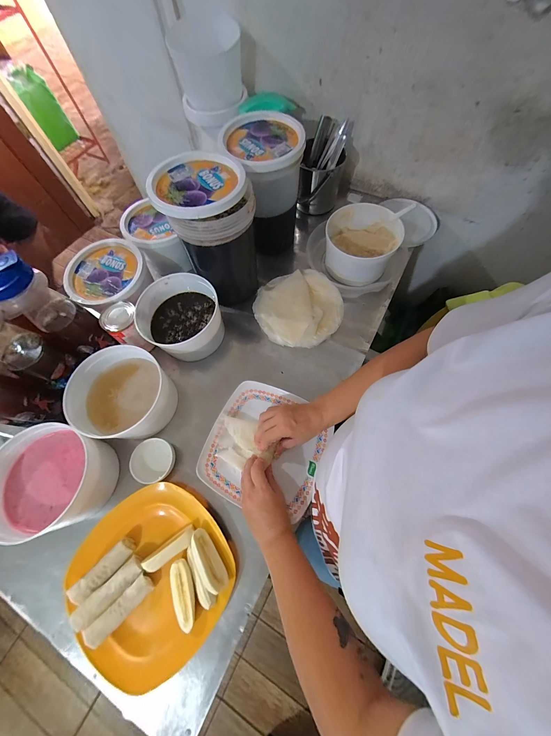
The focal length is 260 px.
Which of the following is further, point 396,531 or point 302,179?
point 302,179

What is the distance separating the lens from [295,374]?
586mm

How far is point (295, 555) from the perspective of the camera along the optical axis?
37.0 cm

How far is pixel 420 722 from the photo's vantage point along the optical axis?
0.622 ft

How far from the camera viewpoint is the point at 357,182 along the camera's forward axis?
0.83 metres

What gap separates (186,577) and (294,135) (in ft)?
2.80

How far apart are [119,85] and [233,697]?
2419 mm

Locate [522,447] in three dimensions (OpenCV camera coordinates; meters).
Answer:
(0.169, 0.055, 0.176)

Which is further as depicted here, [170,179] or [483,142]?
[483,142]

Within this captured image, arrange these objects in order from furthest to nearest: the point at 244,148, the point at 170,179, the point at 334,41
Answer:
1. the point at 334,41
2. the point at 244,148
3. the point at 170,179

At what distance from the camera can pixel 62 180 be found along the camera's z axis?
191.7 cm

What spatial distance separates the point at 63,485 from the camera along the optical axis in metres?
0.44

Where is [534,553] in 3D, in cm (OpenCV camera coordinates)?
(15.3, 10.9, 15.2)

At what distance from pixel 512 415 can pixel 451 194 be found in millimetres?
835

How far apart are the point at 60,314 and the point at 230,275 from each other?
36.0 cm

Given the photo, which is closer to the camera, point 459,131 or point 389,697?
point 389,697

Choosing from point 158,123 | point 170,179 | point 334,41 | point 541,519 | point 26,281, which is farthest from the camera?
point 158,123

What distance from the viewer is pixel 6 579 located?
44.7 cm

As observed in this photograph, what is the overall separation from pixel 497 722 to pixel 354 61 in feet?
3.48

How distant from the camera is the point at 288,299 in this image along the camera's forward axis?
0.62 metres

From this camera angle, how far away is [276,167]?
0.50 meters

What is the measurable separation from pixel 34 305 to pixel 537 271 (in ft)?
4.04

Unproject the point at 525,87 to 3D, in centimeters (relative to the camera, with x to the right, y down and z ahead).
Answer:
(51.7, -58.1, 53.3)
